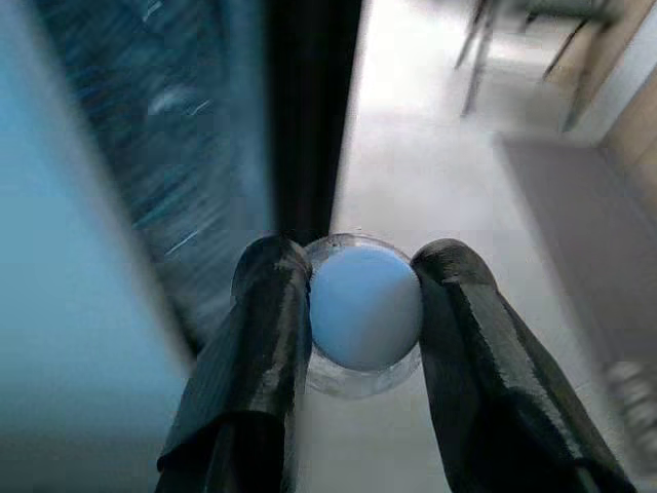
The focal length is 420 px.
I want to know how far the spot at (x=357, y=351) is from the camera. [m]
0.087 meters.
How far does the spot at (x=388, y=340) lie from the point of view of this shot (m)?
0.087 meters or so.
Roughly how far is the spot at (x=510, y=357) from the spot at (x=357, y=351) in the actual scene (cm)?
~3.3 centimeters
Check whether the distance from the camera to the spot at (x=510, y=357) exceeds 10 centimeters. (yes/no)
No
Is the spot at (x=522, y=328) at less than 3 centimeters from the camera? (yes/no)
No
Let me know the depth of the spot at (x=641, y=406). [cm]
Roughly 89.0 centimeters.
